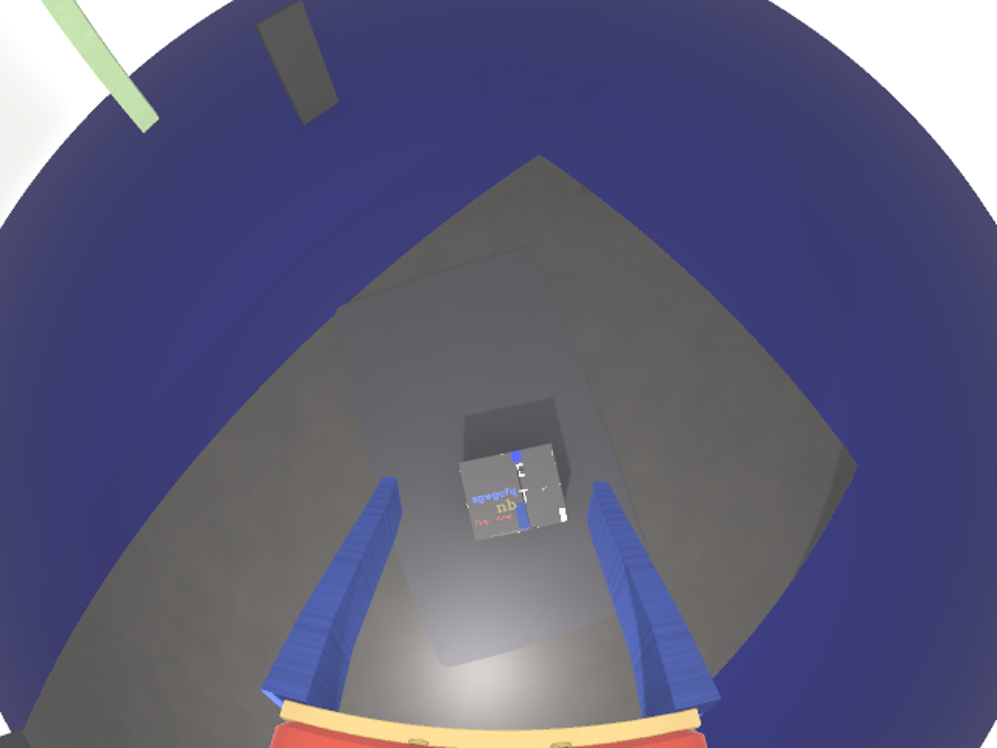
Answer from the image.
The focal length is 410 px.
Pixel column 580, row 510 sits 27 cm from the gripper's fingertips.
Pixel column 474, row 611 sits 29 cm from the gripper's fingertips.
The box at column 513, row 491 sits 20 cm from the gripper's fingertips.
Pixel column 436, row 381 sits 28 cm from the gripper's fingertips.
